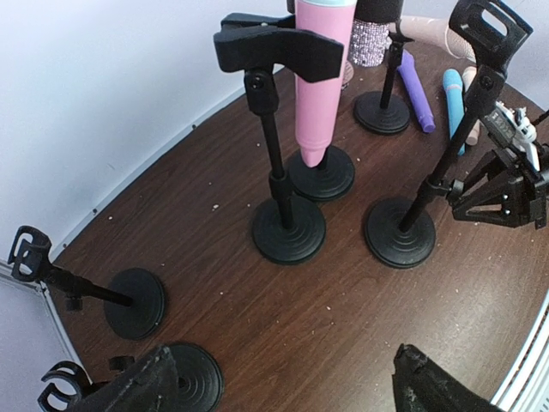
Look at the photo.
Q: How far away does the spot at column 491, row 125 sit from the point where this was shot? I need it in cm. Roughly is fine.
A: Approximately 21 centimeters
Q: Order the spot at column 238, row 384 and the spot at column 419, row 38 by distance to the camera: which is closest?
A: The spot at column 419, row 38
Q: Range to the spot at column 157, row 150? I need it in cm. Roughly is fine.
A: Approximately 54 centimeters
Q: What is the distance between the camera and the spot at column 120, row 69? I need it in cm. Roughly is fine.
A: Approximately 38 centimeters
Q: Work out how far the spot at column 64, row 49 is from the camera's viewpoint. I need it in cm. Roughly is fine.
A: Approximately 29 centimeters
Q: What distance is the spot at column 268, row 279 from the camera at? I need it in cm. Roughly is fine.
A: Approximately 40 centimeters
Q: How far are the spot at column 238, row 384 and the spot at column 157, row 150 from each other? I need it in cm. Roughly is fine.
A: Approximately 46 centimeters
